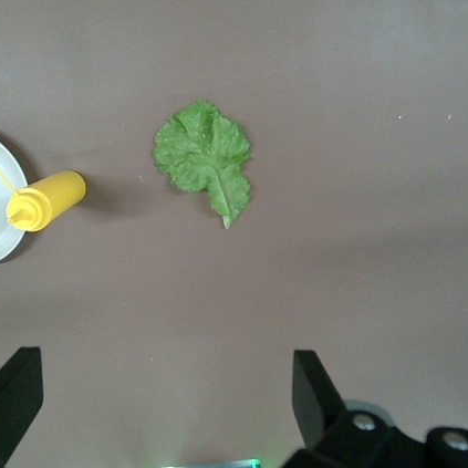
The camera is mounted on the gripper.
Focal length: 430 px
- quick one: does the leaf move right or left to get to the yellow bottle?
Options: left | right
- left
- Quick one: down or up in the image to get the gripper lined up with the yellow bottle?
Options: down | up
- up
